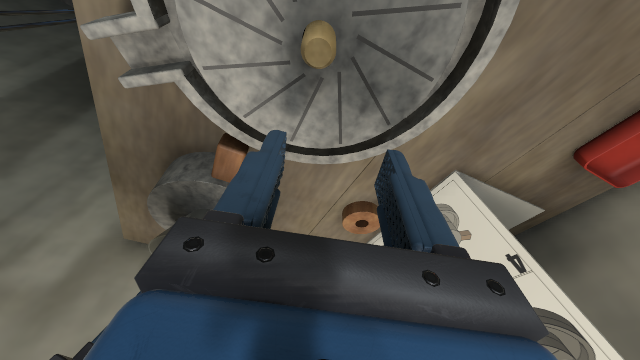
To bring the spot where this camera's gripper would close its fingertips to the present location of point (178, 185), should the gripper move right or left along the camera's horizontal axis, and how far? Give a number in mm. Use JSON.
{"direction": "left", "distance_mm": 182}

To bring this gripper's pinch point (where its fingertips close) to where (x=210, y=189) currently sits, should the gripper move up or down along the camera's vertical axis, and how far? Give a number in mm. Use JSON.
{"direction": "down", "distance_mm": 25}

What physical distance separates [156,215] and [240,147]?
18.2cm

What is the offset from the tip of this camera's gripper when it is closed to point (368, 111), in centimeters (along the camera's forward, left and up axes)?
(2.9, -2.8, 3.9)

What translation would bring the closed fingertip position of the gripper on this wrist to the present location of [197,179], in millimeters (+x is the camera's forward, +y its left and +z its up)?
(138, 156, -12)

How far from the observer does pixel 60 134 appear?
592 mm

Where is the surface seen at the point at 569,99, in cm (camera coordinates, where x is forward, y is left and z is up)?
(25.7, -26.6, 8.6)

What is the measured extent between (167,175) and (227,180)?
0.081 m

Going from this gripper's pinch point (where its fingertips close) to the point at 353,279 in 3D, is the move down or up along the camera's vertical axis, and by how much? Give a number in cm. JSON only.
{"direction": "down", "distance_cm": 3.7}

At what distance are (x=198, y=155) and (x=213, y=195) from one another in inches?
2.39

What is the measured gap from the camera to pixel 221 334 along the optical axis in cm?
4.4

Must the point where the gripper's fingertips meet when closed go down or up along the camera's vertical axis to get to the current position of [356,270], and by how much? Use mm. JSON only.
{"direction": "down", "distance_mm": 36}

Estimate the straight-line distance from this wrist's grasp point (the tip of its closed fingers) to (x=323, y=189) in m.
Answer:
0.222

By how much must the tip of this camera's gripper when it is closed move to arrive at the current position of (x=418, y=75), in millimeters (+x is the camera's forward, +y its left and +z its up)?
(9, -58, 57)

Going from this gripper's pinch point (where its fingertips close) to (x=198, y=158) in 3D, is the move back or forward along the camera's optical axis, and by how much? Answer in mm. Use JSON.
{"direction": "forward", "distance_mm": 164}

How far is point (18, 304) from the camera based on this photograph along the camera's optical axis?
0.392 meters

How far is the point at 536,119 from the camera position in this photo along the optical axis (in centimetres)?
27.5

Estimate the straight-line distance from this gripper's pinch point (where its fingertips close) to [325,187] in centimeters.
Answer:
21.8

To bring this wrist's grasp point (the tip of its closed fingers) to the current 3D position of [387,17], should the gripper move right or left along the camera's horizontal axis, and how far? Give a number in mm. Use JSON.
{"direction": "right", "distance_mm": 31}

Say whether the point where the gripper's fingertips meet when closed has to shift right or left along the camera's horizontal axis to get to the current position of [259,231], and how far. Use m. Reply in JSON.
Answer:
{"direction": "left", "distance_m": 0.025}
